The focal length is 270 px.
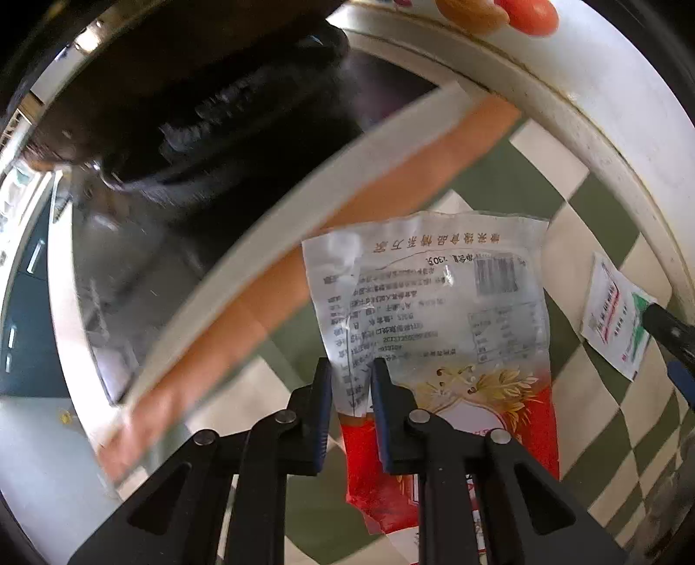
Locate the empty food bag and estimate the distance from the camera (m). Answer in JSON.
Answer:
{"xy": [438, 313], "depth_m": 0.127}

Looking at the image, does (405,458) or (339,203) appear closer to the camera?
(405,458)

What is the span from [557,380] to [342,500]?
0.498ft

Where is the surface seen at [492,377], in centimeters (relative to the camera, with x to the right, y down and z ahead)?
(7.6, 4.4, 12.0)

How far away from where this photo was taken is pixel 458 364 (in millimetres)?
124

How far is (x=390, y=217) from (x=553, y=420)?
15.5cm

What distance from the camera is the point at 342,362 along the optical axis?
0.125 m

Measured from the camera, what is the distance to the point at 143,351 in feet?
0.500

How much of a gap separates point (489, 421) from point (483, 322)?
0.053 metres

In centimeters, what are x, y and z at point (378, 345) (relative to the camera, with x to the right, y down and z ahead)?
(1.5, 2.5, 12.7)

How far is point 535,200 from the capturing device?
0.465 ft

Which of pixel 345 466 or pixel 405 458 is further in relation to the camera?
pixel 345 466

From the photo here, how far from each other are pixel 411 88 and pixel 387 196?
117 mm

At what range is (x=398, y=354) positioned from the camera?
0.127 meters

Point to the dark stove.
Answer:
(208, 113)

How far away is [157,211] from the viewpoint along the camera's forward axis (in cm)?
17.1

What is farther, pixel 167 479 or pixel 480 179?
pixel 480 179

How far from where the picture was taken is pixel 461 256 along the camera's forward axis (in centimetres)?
13.2

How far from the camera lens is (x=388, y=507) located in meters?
0.101
